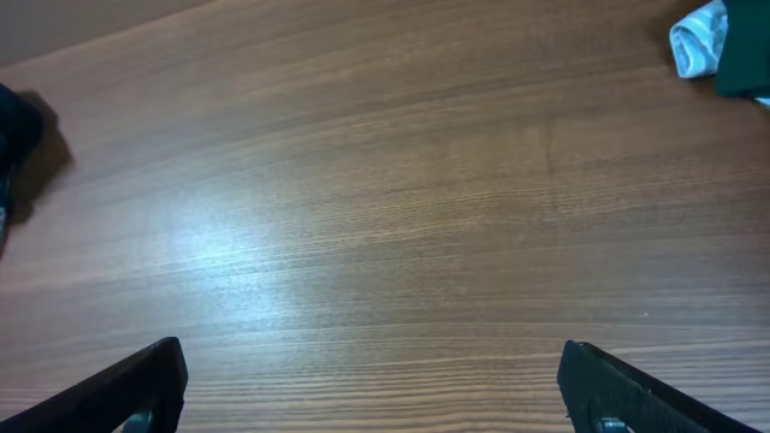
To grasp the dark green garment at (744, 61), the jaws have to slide right.
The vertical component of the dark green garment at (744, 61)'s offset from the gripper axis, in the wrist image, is 5 cm up.
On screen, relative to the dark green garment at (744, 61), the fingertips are lower.
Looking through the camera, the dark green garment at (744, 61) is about 33 cm away.
